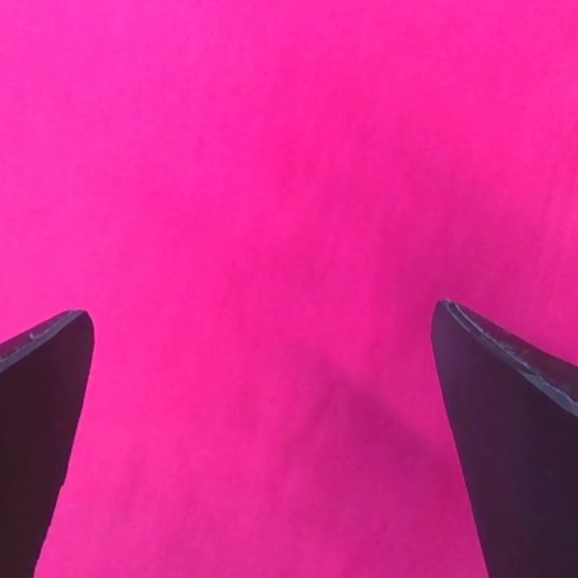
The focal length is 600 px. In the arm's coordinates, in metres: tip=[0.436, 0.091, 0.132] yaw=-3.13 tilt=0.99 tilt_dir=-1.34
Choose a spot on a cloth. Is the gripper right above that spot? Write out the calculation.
Cloth: pixel (245, 117)
Where the gripper would land: (347, 304)
Error right in the picture ≈ -0.043 m
Error up in the picture ≈ 0.081 m
Picture right, in the arm's axes = (cos(yaw), sin(yaw)) = (cos(-3.13), sin(-3.13)) = (-1.000, -0.012)
Picture up, in the arm's axes = (-sin(yaw), cos(yaw)) = (0.012, -1.000)
Move = error right * picture right + error up * picture up = -0.043 * (-1.000, -0.012) + 0.081 * (0.012, -1.000) = (0.044, -0.080) m
Goal = tip + move = (0.436, 0.091) + (0.044, -0.080) = (0.480, 0.011) m
Length of the move = sqrt(0.044^2 + (-0.080)^2) = 0.091 m
Lined up (within 0.02 m)? 0.091 >= 0.02, so no
